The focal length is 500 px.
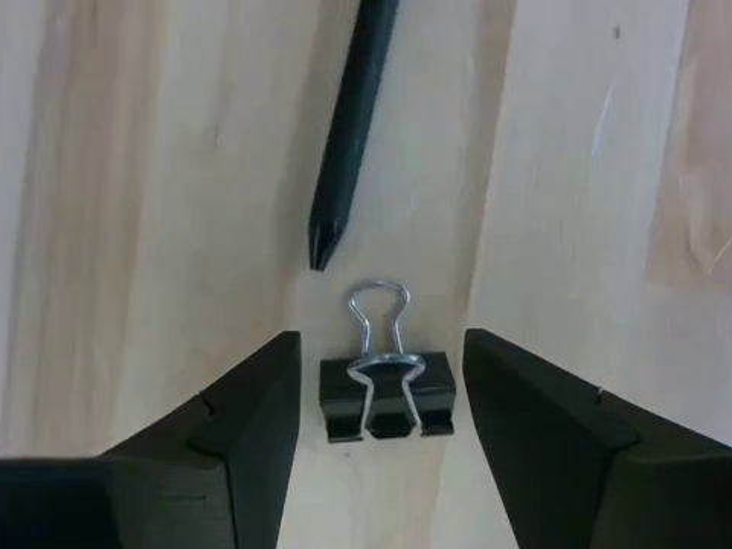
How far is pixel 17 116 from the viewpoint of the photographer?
0.422 feet

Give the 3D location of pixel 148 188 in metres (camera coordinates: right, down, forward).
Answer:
(-0.058, -0.023, 0.129)

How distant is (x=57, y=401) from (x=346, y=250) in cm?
8.9

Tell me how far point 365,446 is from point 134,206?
8.8 cm

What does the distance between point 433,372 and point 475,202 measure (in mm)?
45

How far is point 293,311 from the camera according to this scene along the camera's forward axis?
0.427 feet

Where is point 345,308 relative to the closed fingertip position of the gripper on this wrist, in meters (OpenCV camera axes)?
(-0.011, -0.009, 0.021)

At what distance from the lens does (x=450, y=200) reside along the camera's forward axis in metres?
0.130

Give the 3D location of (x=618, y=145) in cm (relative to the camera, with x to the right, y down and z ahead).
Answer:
(6.5, -3.3, 13.0)

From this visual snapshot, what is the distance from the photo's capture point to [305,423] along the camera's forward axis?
13.1 cm

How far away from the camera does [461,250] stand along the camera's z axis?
0.130 meters

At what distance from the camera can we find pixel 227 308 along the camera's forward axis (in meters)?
0.130

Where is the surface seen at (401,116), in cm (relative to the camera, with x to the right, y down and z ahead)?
(0.9, -4.1, 12.9)

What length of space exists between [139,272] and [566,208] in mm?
114

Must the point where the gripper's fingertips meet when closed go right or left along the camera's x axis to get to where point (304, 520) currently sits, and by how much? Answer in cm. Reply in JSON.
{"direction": "left", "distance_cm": 2.3}

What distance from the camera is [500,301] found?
0.131 metres

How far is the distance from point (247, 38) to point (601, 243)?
0.107m

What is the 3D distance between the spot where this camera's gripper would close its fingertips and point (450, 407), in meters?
0.028

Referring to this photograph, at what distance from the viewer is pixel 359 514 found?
5.21 inches

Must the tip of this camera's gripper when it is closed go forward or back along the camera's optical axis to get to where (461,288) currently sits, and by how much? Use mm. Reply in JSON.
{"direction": "forward", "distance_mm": 21}

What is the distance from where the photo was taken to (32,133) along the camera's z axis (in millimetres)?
129

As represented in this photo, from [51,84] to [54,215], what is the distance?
0.035 metres
